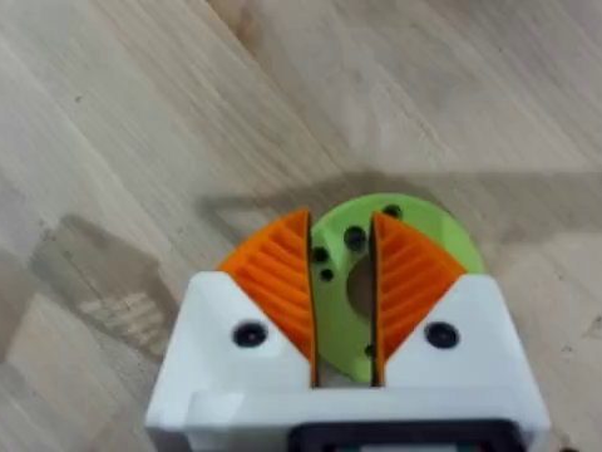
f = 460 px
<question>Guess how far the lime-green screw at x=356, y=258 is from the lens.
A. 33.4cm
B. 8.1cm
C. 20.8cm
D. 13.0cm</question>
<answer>C.</answer>
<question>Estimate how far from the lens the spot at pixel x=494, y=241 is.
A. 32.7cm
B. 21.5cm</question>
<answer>B.</answer>
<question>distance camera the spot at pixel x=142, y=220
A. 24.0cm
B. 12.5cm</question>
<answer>A.</answer>
